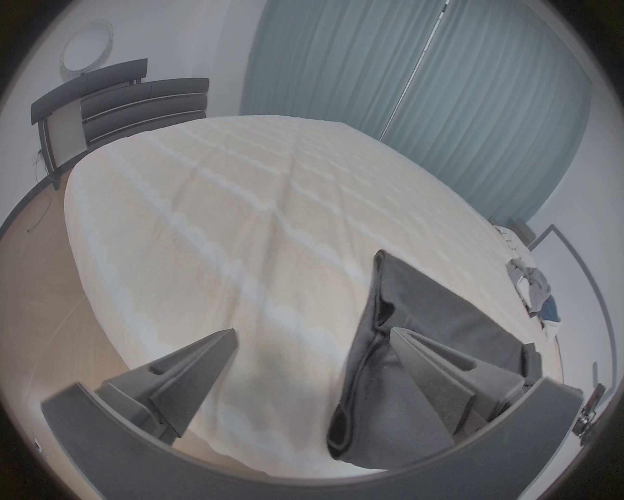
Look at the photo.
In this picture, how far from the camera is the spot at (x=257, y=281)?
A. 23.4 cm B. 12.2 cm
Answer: B.
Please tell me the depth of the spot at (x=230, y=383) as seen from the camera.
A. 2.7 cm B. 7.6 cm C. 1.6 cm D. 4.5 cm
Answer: B.
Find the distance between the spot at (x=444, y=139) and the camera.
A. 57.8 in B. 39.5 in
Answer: B.
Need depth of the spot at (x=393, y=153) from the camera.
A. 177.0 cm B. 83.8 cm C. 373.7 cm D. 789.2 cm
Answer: B.
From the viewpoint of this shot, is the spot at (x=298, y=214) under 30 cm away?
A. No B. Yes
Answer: B.
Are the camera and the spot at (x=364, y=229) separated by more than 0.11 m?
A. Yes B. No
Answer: A.
